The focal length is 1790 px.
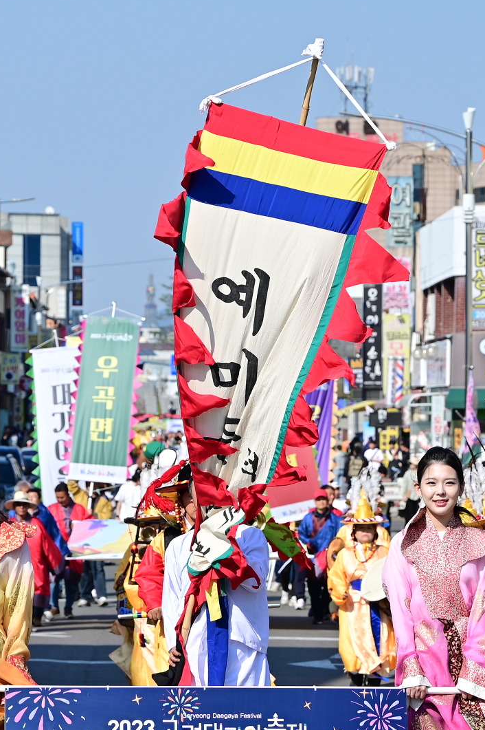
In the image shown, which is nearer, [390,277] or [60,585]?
[390,277]

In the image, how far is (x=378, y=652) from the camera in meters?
14.0

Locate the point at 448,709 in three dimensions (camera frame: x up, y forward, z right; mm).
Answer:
(-1331, 7013, 797)

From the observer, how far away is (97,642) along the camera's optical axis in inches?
761

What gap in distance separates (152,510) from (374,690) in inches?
111

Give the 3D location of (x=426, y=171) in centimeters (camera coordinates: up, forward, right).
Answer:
(864, 7985, 822)

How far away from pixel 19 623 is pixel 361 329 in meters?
2.39

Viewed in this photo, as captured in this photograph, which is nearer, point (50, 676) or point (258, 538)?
point (258, 538)

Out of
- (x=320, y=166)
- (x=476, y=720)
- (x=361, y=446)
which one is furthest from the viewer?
(x=361, y=446)

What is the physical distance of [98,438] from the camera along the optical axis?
2263 centimetres

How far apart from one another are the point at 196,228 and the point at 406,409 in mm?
57167

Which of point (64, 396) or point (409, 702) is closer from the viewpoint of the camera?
point (409, 702)

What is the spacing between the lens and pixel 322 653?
18.5m

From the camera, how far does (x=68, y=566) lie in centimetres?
2265

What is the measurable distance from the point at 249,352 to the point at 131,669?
3577mm

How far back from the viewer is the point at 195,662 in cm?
796

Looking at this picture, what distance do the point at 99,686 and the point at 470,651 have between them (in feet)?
4.74

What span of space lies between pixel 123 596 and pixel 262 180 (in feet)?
17.6

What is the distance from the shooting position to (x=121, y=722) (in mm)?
6936

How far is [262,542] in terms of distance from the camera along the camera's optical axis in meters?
7.96

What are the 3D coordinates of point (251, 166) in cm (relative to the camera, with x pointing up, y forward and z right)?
(91, 817, 4)

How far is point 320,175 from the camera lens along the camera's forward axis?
8254mm

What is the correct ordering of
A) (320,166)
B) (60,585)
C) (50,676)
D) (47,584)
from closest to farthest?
(320,166) → (50,676) → (47,584) → (60,585)
